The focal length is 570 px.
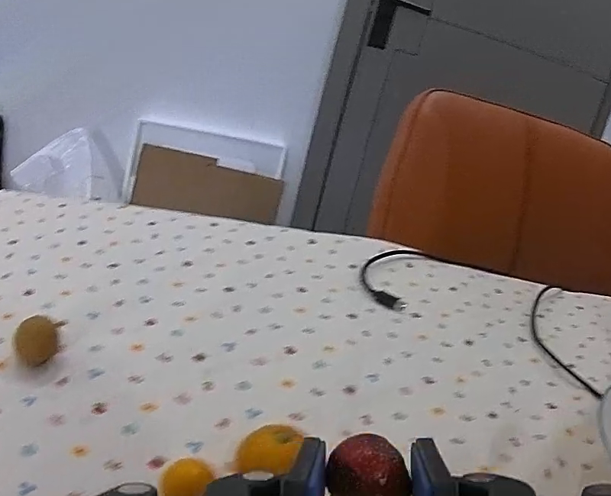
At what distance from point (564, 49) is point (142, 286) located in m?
1.616

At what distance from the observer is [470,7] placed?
5.007 ft

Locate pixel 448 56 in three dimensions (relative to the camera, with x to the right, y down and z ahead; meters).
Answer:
(0.408, -0.576, 1.585)

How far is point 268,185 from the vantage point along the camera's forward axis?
1666 mm

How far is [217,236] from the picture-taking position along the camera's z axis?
483 mm

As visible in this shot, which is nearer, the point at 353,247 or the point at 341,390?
the point at 341,390

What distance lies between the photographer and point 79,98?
1.640m

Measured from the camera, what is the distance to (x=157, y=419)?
0.268 meters

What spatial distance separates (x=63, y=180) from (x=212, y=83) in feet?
1.684

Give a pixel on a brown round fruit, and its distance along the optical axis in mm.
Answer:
[36, 340], 277 mm

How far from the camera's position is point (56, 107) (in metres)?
1.647

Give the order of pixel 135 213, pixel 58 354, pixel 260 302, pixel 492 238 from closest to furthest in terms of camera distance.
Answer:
pixel 58 354 < pixel 260 302 < pixel 135 213 < pixel 492 238

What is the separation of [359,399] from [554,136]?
0.552 meters

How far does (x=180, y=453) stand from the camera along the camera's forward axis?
0.250m

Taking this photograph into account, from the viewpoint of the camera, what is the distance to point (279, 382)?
315 millimetres

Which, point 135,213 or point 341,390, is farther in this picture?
point 135,213

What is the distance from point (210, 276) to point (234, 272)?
20 millimetres

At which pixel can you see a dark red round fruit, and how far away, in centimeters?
[368,478], 12.5 centimeters

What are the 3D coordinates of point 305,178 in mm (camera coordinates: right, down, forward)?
(-1, -211, 1728)
